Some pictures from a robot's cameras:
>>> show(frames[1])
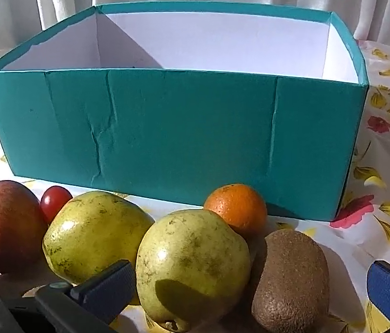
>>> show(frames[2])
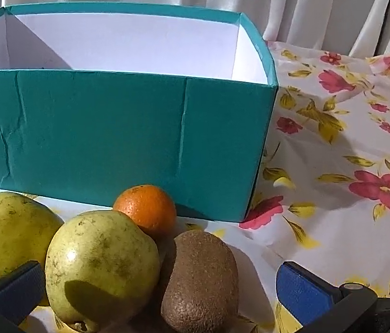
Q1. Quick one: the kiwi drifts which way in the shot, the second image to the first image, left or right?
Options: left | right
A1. right

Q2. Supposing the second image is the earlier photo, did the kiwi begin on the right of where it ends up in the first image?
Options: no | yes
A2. no

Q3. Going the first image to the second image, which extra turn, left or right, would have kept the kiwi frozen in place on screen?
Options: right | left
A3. left

